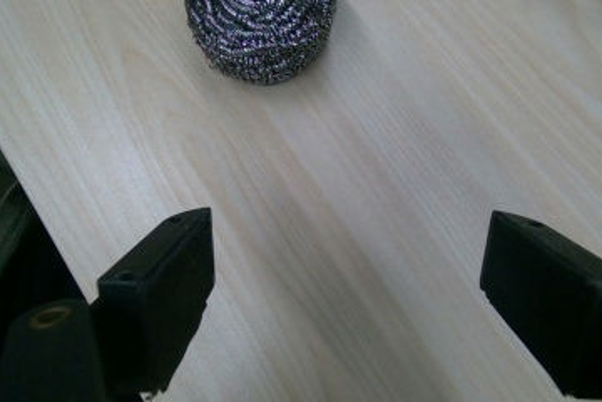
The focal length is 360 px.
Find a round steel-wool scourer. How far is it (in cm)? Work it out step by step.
Pixel: (260, 37)
Opposite edges: (198, 42), (325, 42)
Size in pixels = 325 - 198 = 127 px
Actual size ≈ 4.9 cm
Distance from the camera = focal length × actual size / size in pixels = 360 × 4.9 / 127 = 13.9 cm
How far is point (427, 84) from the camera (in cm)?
16.2
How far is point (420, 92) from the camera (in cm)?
16.1
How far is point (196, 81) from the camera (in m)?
0.163
